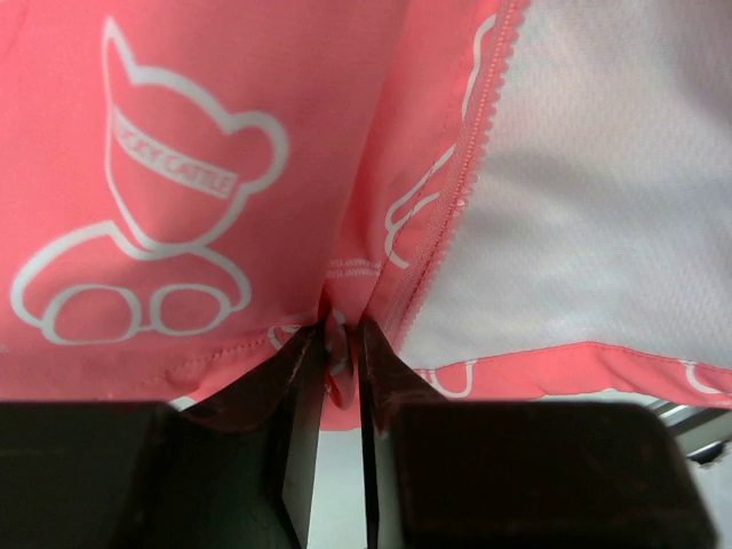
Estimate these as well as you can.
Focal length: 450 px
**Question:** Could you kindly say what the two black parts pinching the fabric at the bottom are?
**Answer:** Gripper fingers

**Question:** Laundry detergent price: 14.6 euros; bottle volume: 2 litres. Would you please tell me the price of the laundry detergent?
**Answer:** 14.6 euros

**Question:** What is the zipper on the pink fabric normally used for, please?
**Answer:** It is used to fasten two edges of fabric together and open them again.

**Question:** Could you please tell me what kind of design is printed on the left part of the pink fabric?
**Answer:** A white outlined cartoon character

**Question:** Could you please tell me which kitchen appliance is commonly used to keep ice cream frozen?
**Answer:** A freezer

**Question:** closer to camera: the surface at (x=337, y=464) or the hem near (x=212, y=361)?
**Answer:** the hem near (x=212, y=361)

